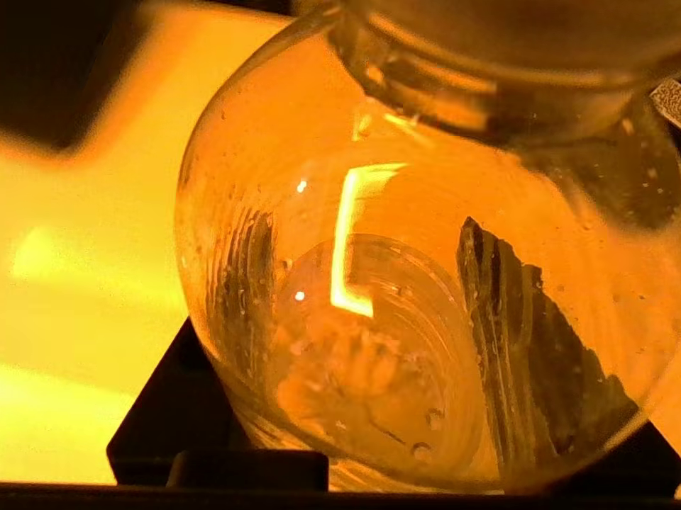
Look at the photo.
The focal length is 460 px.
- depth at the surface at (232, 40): 252 millimetres
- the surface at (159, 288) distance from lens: 212 millimetres
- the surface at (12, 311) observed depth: 204 millimetres
